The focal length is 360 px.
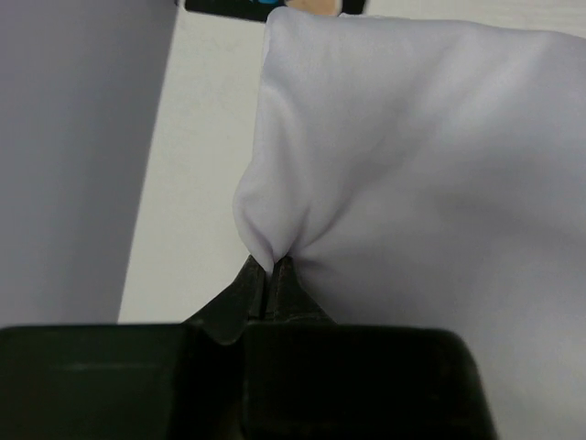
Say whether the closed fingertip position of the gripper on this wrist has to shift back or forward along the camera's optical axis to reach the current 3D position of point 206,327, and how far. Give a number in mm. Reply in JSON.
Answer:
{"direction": "back", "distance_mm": 73}

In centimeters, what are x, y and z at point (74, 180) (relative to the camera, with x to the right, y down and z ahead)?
(-13.8, -2.8, 23.2)

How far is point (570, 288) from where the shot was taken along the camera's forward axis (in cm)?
12.0

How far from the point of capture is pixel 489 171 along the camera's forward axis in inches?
5.02

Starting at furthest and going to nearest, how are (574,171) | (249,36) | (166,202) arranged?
(166,202), (249,36), (574,171)

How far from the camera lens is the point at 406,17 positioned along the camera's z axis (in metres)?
0.148

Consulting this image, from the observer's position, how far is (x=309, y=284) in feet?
0.468

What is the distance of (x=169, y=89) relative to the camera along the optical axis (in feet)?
0.708

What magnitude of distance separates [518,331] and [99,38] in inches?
10.14

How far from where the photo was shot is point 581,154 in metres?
0.114

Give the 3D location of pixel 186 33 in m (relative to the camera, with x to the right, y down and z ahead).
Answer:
(-0.058, -0.110, 0.206)

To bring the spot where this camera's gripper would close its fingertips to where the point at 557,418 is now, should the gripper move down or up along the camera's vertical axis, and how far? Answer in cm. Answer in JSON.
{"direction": "down", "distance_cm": 5.1}

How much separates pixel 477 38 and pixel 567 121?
0.040 meters

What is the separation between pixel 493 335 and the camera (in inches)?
5.07

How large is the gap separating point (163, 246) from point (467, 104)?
0.185 metres

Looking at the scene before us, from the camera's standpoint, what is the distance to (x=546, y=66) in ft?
0.380

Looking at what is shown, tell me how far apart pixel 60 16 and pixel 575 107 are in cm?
23.9

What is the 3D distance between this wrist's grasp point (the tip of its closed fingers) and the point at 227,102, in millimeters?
99

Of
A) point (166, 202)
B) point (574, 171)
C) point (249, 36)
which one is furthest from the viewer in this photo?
point (166, 202)

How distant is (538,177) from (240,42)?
0.152m

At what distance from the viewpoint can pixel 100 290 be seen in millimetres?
266

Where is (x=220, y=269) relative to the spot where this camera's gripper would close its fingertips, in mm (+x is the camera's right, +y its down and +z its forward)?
(-33, 10, 59)

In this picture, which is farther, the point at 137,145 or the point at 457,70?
the point at 137,145

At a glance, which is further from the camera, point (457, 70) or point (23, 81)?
point (23, 81)

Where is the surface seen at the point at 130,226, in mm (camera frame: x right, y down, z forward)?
(-106, 2, 244)

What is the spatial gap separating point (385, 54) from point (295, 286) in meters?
0.091

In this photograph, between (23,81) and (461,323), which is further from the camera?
(23,81)
